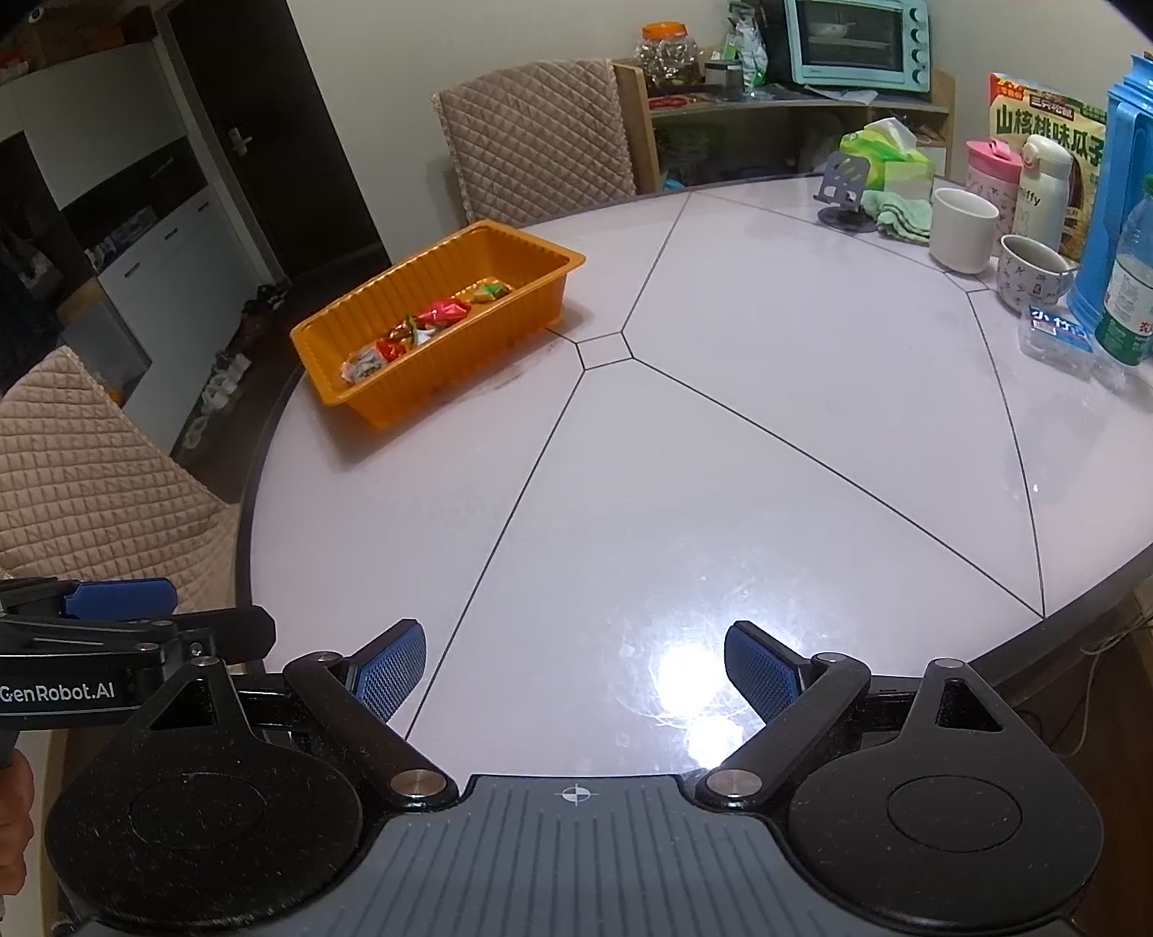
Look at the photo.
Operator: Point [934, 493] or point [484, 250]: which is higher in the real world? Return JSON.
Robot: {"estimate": "point [484, 250]"}
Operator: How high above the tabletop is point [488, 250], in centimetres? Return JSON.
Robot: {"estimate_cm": 4.0}
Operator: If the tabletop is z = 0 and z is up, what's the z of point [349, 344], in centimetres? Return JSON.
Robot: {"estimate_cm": 2.1}
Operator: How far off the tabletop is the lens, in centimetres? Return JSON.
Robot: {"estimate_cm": 29.5}
